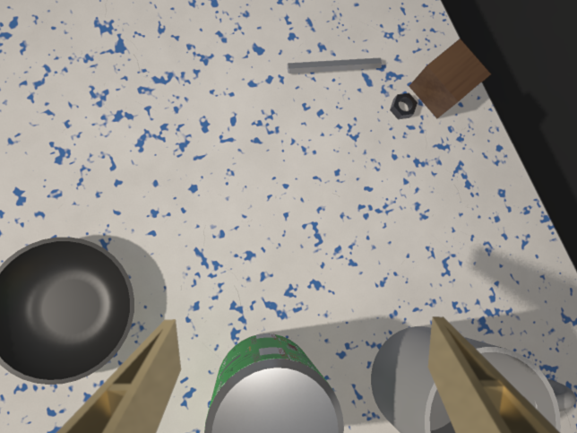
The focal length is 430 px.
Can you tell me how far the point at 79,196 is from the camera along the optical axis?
0.337 meters

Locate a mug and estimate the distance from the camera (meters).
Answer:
(416, 388), 0.259 meters

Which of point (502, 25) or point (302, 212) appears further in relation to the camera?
point (502, 25)

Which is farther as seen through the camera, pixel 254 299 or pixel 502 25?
pixel 502 25

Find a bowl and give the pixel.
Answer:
(57, 310)

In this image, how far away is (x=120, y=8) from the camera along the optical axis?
0.361 metres

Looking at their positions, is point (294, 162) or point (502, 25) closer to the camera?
point (294, 162)

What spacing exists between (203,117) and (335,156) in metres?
0.114

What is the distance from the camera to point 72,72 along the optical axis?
1.146 feet

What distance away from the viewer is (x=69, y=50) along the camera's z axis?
352 mm

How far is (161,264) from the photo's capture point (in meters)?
0.337

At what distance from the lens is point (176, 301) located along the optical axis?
334 millimetres

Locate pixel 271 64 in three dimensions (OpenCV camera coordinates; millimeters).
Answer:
(-15, -130, 368)

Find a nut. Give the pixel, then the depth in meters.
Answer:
(408,102), 0.372 meters

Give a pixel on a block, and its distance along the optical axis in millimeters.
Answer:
[449,78], 341 millimeters

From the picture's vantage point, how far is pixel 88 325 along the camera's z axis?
1.055ft

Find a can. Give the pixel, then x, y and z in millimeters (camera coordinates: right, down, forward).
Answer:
(271, 403), at (-9, 98, 226)

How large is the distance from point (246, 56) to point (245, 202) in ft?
0.414

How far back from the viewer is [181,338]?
33.1 cm

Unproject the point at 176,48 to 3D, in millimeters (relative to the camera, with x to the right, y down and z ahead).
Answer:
(-93, -140, 361)

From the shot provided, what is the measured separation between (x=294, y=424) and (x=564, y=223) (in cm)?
63.1

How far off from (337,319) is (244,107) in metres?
0.191
